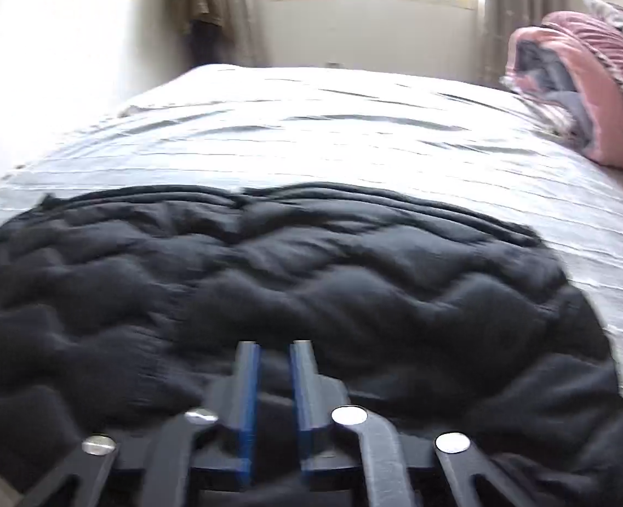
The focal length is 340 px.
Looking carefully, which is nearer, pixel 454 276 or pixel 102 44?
pixel 454 276

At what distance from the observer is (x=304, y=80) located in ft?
3.523

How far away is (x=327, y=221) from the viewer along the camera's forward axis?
327 millimetres

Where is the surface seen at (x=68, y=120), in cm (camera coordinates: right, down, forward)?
(-115.9, -66.9, 126.3)

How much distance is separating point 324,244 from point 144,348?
16.2 cm

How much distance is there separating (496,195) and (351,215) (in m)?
0.277

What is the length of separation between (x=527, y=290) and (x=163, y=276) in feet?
0.974

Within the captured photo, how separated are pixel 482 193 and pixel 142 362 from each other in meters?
0.478

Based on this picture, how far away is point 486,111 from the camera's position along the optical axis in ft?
2.823

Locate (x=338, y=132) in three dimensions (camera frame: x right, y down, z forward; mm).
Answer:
(56, -234, 635)

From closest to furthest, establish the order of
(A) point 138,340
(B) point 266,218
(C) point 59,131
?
1. (A) point 138,340
2. (B) point 266,218
3. (C) point 59,131

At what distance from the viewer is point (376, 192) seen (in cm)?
37.4

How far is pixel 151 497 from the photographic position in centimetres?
4.4

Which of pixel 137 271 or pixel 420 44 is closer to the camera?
pixel 137 271

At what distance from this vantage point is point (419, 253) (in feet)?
0.854

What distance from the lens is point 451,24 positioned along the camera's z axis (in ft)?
5.612

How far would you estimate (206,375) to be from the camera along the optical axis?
20.7cm
